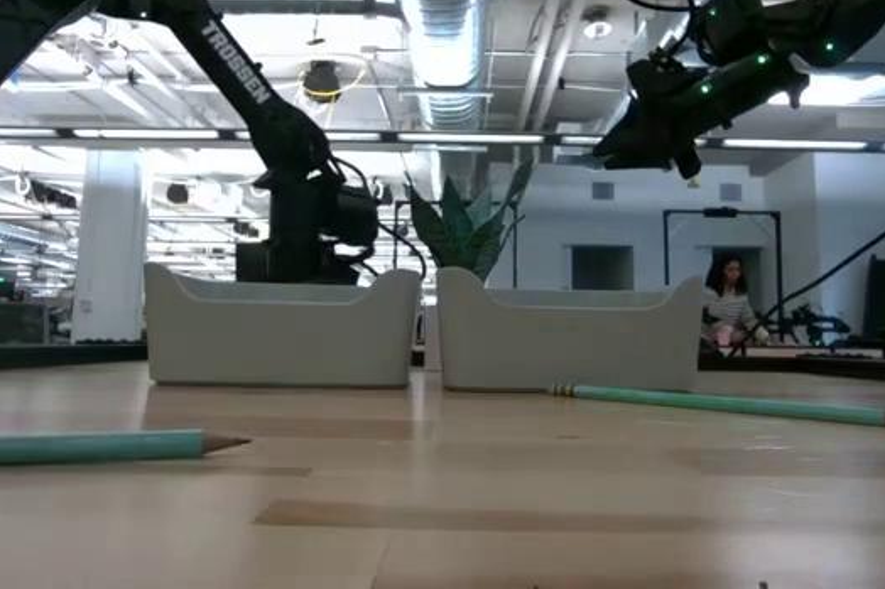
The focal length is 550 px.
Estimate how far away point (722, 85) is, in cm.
58.3
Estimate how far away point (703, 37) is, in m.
0.625
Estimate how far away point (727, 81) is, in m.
0.582
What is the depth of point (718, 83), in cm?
58.5
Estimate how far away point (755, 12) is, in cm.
56.1
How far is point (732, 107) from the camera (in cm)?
58.8
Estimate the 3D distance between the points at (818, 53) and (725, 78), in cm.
8.3
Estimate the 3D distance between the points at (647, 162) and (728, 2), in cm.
18.5
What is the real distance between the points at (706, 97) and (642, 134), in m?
0.075
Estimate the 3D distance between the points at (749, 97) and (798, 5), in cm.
8.9
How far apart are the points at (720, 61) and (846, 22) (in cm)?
13.5
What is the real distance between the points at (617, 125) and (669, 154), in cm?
8.5
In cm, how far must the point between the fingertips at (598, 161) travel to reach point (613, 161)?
2.4
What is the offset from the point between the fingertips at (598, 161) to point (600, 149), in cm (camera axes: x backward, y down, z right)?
2.8, -0.8, -0.5
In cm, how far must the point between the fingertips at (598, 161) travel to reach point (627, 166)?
3.6
